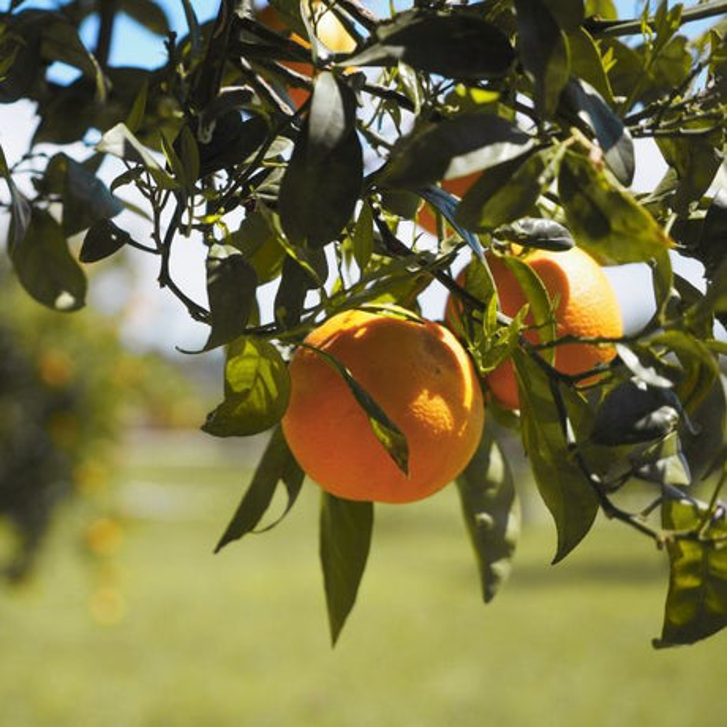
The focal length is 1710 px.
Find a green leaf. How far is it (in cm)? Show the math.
Position in the image: (553, 457)
Edge pixels: (519, 350), (577, 544)
Apparent size = √((577 − 519)² + (544 − 350)²) = 202 px
Actual size ≈ 7.8 cm
Depth = focal length × actual size / apparent size = 1710 × 7.8 / 202 = 66.0 cm
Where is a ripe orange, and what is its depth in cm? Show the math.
Position in the image: (403, 395)
Edge pixels: (288, 406), (482, 408)
Apparent size = √((482 − 288)² + (408 − 406)²) = 194 px
Actual size ≈ 7.9 cm
Depth = focal length × actual size / apparent size = 1710 × 7.9 / 194 = 69.6 cm
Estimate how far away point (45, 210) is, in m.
0.799
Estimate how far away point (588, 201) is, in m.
0.551
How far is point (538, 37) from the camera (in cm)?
55.3
